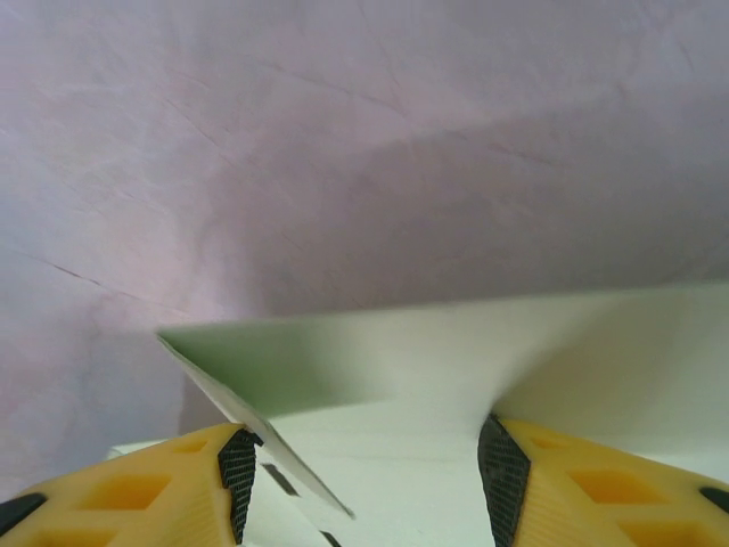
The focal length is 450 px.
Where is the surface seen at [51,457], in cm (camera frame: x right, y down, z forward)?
(-15.2, 9.0, 21.9)

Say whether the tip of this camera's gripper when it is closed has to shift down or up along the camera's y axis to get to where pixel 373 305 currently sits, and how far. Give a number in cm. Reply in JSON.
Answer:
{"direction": "up", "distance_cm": 2.7}

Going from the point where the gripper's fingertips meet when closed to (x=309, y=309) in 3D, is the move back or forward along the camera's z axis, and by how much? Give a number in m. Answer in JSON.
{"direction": "forward", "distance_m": 0.026}

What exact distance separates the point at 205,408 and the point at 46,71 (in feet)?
0.362

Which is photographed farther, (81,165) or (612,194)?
(81,165)

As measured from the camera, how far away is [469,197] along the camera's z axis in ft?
0.299

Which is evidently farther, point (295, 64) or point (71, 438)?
point (71, 438)

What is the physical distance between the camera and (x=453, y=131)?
0.086 m

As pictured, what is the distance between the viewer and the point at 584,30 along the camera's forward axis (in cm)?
7.2

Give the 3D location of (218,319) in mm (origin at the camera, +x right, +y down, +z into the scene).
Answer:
(-42, 13, 133)

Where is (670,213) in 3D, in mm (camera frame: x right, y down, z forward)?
(57, -11, 81)

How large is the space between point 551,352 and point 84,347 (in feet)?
0.515

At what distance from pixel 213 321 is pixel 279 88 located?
7.1cm

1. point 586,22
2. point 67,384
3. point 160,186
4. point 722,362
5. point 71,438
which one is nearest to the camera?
point 586,22

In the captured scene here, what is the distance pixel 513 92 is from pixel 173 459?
0.086m

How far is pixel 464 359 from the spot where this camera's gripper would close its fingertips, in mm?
34

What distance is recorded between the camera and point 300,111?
0.309 ft

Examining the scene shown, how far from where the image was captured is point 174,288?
0.434 feet

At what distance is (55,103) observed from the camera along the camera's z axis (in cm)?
11.4

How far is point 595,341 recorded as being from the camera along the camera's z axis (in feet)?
0.322

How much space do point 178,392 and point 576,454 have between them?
5.16 inches

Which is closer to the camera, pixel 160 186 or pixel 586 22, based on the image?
pixel 586 22

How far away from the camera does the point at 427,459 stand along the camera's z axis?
13.7 centimetres

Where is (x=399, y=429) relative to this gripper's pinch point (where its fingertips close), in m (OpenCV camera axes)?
(0.010, 0.010, 0.038)

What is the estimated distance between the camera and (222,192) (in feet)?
0.362

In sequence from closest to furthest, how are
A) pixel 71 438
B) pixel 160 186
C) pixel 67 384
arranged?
pixel 160 186 < pixel 67 384 < pixel 71 438

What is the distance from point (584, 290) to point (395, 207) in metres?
0.043
